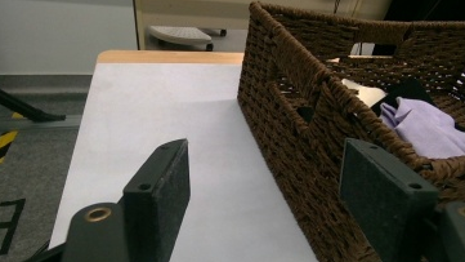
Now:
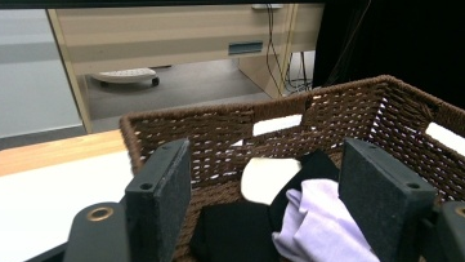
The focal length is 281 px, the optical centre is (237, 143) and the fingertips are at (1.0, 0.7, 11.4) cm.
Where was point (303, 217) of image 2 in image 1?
[400, 120]
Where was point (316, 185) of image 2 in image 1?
[411, 102]
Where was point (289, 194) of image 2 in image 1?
[383, 106]
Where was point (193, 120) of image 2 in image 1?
[306, 24]
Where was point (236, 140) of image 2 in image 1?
[334, 56]
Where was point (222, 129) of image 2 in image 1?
[326, 41]
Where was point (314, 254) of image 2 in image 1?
[414, 145]
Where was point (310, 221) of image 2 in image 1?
[414, 116]
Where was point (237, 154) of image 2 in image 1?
[332, 71]
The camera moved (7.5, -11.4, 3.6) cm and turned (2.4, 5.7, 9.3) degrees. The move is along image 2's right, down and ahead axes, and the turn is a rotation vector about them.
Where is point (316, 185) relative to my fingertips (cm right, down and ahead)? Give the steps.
Match in image 1: (411, 102)
Lens distortion: small
Corrected for the turn = (411, 102) rotated by (-2.4, -5.7, -9.3) degrees = (366, 92)
Shift in y = 92 − 185 = -93 px
Pixels from centre = 92 − 143 = -51 px
Depth = (focal length × move down − pixels from centre × move ahead) ÷ shift = (281 × (-11.4) − (-51) × 3.6) ÷ (-93) = (-3203.4 − (-183.6)) ÷ (-93) = -3019.8 ÷ (-93) = 32.5 cm
Right of the camera = (x − centre x) × depth ÷ focal length = (316 − 237) × 32.5 ÷ 281 = 9.1 cm
Down from the camera = (y − centre y) × depth ÷ focal length = (185 − 143) × 32.5 ÷ 281 = 4.9 cm
From the fingertips = (right, down, depth) − fingertips = (9.1, 4.9, 32.5) − (1.0, 0.7, 11.4) = (8.1, 4.2, 21.1) cm
Between the fingers? no
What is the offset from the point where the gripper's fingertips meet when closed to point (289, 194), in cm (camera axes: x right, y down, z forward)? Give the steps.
Match in image 1: (383, 106)
Lens distortion: small
Corrected for the turn = (383, 106) rotated by (-2.4, -5.7, -9.3) degrees = (342, 99)
Shift in y = 99 − 194 = -95 px
Pixels from centre = 99 − 143 = -44 px
Depth = (focal length × move down − pixels from centre × move ahead) ÷ shift = (281 × (-11.4) − (-44) × 3.6) ÷ (-95) = (-3203.4 − (-158.4)) ÷ (-95) = -3045 ÷ (-95) = 32.1 cm
Right of the camera = (x − centre x) × depth ÷ focal length = (289 − 237) × 32.1 ÷ 281 = 5.9 cm
Down from the camera = (y − centre y) × depth ÷ focal length = (194 − 143) × 32.1 ÷ 281 = 5.8 cm
From the fingertips = (right, down, depth) − fingertips = (5.9, 5.8, 32.1) − (1.0, 0.7, 11.4) = (4.9, 5.1, 20.7) cm
Between the fingers? no
